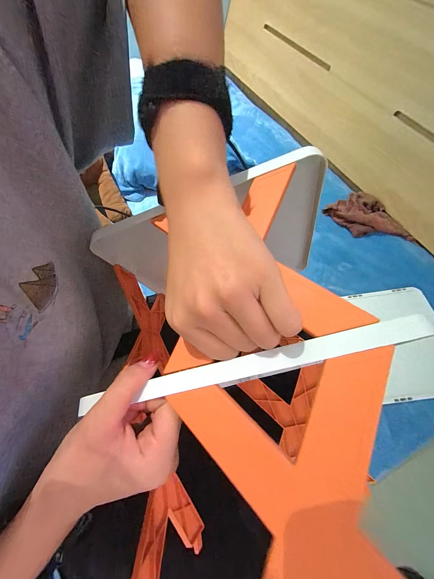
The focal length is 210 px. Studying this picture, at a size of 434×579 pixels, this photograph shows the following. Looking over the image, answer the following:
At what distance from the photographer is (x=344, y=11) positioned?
22.21 inches

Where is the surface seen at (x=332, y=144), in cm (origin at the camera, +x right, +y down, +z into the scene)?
(37.8, -47.4, 69.1)

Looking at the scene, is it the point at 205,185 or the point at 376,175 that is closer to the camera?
the point at 205,185

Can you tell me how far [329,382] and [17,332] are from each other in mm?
239

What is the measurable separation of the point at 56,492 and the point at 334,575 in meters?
0.156

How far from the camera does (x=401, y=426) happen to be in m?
0.405

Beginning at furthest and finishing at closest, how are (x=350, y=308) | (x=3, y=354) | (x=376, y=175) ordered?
1. (x=376, y=175)
2. (x=3, y=354)
3. (x=350, y=308)

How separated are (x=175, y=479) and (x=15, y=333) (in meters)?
0.234

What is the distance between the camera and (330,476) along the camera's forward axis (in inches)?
4.20

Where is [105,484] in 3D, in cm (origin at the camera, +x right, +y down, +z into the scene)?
(-6.7, 11.8, 12.8)

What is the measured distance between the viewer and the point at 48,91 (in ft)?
0.506

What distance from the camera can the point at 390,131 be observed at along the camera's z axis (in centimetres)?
55.9

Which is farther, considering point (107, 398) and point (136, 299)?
point (136, 299)

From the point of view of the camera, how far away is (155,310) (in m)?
0.339

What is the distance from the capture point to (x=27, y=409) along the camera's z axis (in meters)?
0.199

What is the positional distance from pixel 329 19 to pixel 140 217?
34.31 inches

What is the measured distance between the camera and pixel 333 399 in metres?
0.119

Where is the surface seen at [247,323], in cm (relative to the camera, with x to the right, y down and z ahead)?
(1.8, 2.0, 12.2)

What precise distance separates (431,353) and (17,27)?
70.9cm

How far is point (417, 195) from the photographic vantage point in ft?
1.885

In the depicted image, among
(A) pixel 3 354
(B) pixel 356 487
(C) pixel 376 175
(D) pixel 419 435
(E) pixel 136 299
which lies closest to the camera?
(B) pixel 356 487

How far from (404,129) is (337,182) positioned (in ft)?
0.592
